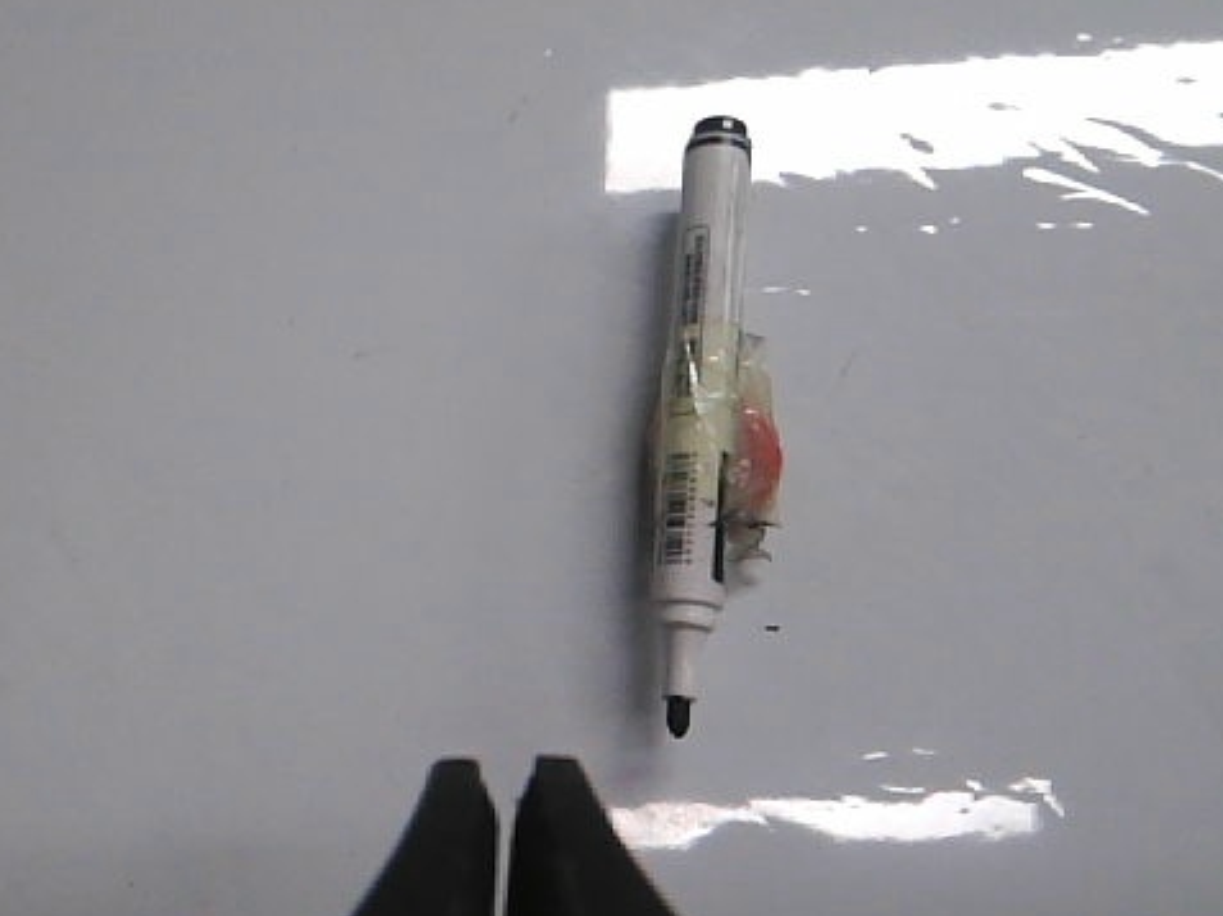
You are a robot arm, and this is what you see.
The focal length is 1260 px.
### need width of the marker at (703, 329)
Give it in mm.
16 mm

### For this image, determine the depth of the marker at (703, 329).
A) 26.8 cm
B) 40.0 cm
A

